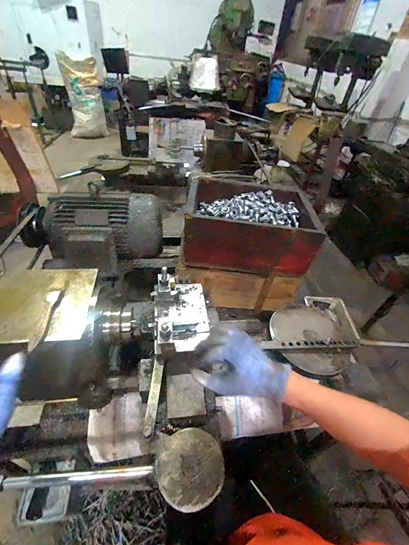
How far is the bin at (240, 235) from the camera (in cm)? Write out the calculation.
Endpoints: (184, 219), (325, 237)
Actual size ~ 42.2 cm
Apparent size = sqrt((325 - 184)**2 + (237 - 219)**2) = 142 px
Focal length ~ 260 px
Depth = focal length * actual size / apparent size = 260 * 42.2 / 142 = 77.3 cm
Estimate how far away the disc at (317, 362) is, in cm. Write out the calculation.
Endpoints: (270, 334), (344, 334)
Actual size ~ 17.6 cm
Apparent size = 344 - 270 = 74 px
Depth = focal length * actual size / apparent size = 260 * 17.6 / 74 = 61.8 cm
